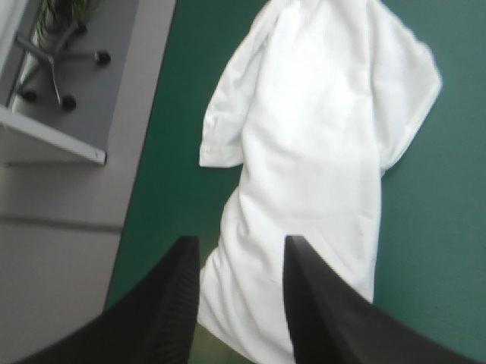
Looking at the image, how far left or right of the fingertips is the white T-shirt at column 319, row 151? 8.1 cm to the right
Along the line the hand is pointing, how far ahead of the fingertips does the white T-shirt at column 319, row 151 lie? 25.5 cm
